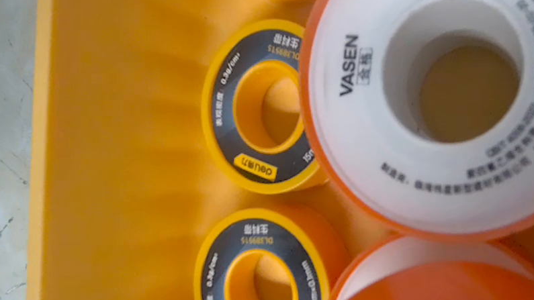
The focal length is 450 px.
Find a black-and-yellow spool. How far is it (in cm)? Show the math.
Pixel: (256, 137)
Opposite edges: (245, 28), (269, 193)
Apparent span = sqrt((269 - 245)^2 + (193 - 28)^2) = 167 px
True span ≈ 5.1 cm
Depth = focal length * true span / apparent span = 450 * 5.1 / 167 = 13.7 cm
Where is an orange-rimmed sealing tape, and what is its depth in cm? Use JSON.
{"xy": [270, 260], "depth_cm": 14.9}
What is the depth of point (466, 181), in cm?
9.5
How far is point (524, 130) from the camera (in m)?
0.092
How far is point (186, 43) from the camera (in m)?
0.157
